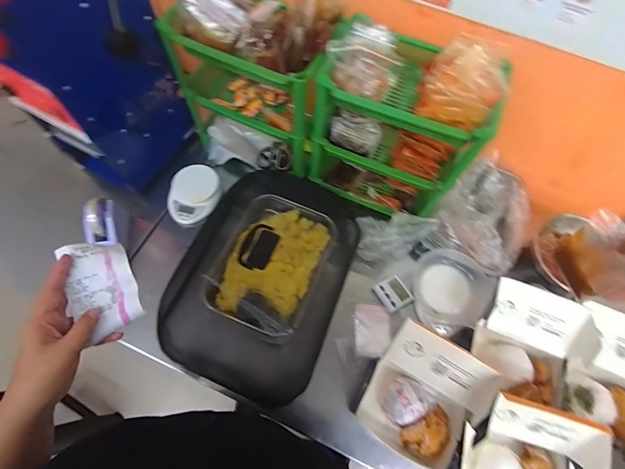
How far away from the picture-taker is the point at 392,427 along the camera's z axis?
0.612m

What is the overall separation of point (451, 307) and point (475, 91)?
17.05 inches

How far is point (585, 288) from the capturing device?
1.218 ft

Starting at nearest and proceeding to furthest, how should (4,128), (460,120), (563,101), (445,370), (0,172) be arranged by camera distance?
1. (460,120)
2. (445,370)
3. (563,101)
4. (4,128)
5. (0,172)

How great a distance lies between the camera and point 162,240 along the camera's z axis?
30.21 inches

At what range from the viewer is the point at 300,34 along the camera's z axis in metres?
0.528

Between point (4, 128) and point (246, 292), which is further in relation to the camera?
point (4, 128)

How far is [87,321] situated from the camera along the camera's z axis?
38.9 cm

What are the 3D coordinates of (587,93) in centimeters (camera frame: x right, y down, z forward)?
(53.6, -27.5, 62.2)

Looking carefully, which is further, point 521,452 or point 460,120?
point 521,452

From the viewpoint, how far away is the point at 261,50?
63.4 cm

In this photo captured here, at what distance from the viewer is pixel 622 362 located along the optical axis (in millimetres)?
625

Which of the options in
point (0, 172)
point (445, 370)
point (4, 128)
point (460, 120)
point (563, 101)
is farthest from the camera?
point (0, 172)

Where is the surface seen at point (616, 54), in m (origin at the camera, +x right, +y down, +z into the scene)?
(0.530, -0.313, 0.556)

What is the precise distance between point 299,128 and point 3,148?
1.153 m

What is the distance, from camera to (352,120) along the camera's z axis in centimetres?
67.0

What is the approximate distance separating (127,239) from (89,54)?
0.395 meters

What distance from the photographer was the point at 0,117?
96.7 centimetres

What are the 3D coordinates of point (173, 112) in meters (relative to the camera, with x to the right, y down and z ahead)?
(-0.339, -0.296, 0.775)

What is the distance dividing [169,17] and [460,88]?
515mm

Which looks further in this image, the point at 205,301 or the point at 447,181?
the point at 205,301

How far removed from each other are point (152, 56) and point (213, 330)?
58.7cm

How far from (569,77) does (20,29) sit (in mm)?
919
